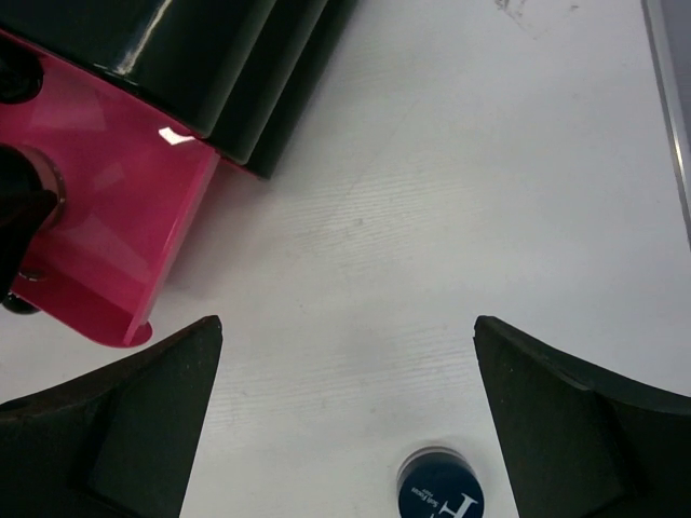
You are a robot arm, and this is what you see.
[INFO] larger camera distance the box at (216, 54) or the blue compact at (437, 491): The blue compact.
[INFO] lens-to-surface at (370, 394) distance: 0.34 meters.
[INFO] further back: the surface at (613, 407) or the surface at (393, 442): The surface at (393, 442).
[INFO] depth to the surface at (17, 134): 0.28 meters.
